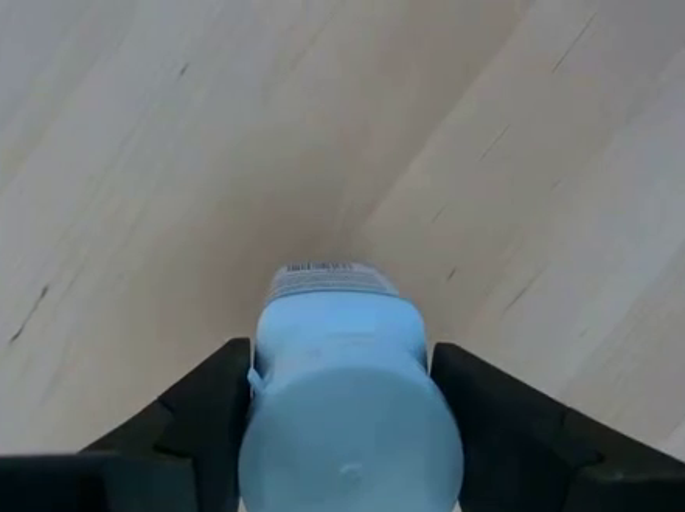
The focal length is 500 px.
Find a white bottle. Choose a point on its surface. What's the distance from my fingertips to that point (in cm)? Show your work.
Where the fingertips would meet: pixel (350, 372), depth ≈ 11.0 cm
White bottle: pixel (350, 463), depth ≈ 8.1 cm
Forward = object depth − fingertip depth = 8.1 − 11.0 = -2.9 cm
Right of the fingertips ≈ -0.3 cm
Down from the fingertips ≈ 1.0 cm
Straight-line distance = √(forward² + right² + down²) = √((-2.9)² + (-0.3)² + 1.0²) = 3.1 cm
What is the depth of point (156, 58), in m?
0.15
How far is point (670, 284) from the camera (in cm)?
17.2
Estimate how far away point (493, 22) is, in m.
0.15
